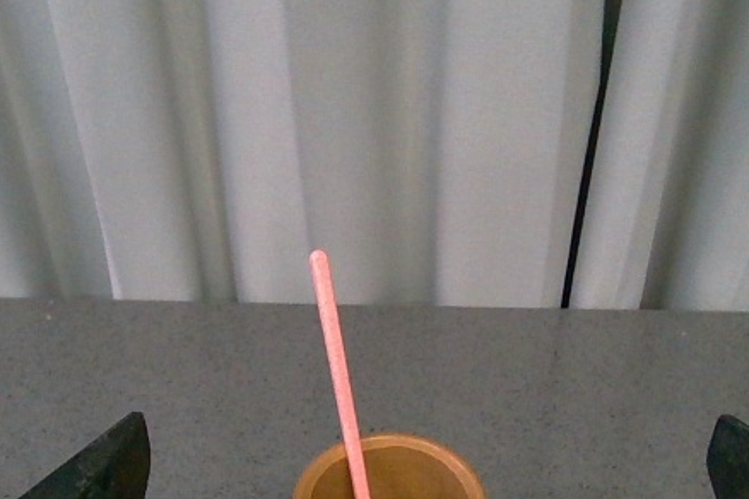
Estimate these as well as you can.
What lateral offset separates the straight pink chopstick from the gripper's fingertips? Report lengths in centimeters. left 2.7 cm
What is the forward (approach-axis) distance from the jaw tips to the straight pink chopstick? Report lengths in centimeters. 18.9 cm
